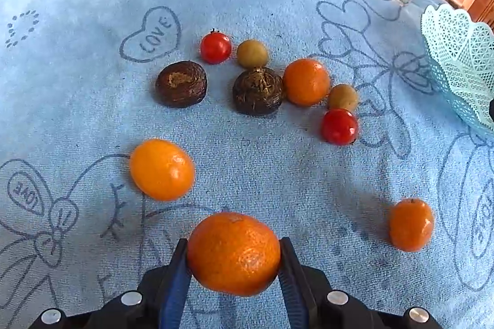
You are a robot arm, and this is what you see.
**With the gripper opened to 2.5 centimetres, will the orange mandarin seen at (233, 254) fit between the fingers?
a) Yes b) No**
b

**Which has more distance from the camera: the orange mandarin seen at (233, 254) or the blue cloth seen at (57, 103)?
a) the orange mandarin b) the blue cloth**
b

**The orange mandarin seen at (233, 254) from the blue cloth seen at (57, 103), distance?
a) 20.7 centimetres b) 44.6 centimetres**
a

